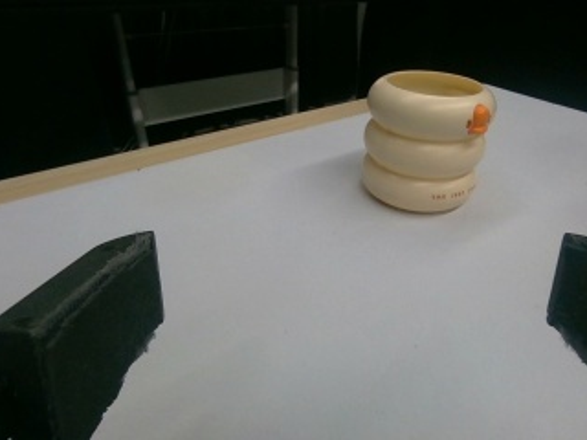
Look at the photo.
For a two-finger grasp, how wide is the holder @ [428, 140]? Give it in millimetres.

Around 96 mm, I'd say.

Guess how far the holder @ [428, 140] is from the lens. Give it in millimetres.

303 mm from the camera.

